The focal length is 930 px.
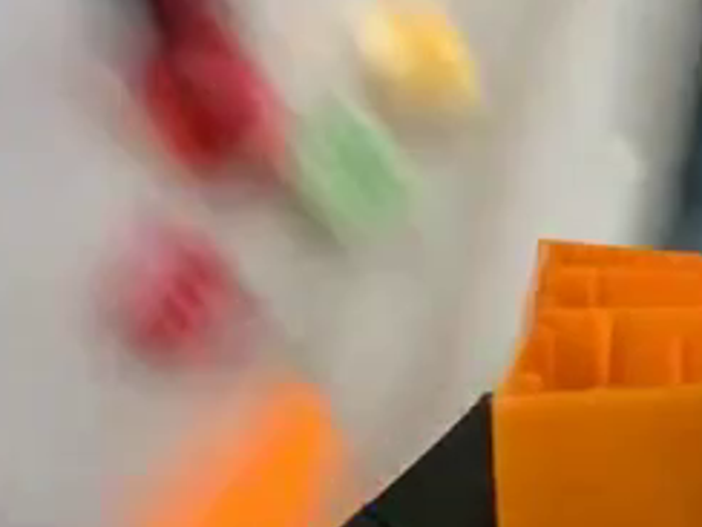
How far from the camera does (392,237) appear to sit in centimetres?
36.5

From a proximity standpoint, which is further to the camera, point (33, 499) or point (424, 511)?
point (33, 499)

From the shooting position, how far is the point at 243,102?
0.325 metres

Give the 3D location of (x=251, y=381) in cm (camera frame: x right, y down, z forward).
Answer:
(-3.1, 3.9, 32.5)

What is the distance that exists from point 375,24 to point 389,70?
2.2cm

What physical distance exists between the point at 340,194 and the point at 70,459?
12.6 cm

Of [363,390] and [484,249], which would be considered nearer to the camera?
[363,390]

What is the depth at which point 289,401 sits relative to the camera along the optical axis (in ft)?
0.966

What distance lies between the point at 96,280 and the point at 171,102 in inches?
2.49

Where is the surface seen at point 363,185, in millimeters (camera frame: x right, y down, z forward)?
(6, -30, 368)

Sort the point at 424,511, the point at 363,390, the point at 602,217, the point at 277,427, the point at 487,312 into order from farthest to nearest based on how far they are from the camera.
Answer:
1. the point at 602,217
2. the point at 487,312
3. the point at 363,390
4. the point at 277,427
5. the point at 424,511

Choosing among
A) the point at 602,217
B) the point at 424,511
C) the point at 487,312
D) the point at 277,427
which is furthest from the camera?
the point at 602,217

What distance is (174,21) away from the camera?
0.328 metres

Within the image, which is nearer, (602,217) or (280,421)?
(280,421)

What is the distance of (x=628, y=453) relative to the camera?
6.9 cm

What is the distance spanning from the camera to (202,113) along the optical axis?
325mm

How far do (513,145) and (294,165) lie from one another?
0.106 meters

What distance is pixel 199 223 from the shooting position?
339mm

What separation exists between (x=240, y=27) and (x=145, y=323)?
0.124 m

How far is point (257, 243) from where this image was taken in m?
0.343

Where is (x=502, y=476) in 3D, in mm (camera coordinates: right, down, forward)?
(12, 17, 72)

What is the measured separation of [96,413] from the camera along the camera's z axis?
305mm

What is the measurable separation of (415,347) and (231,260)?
0.073 meters
